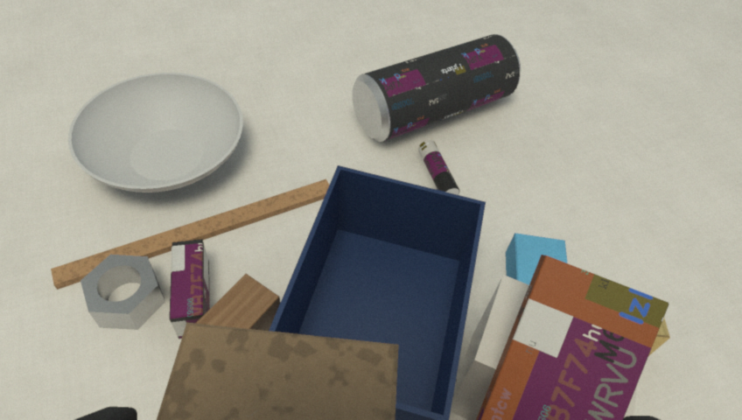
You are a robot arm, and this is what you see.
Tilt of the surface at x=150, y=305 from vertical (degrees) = 0
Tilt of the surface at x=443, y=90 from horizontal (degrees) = 53
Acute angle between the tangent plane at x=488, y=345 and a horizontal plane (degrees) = 0
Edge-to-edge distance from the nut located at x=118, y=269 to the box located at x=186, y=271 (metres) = 0.008
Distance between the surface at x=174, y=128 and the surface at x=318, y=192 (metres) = 0.129
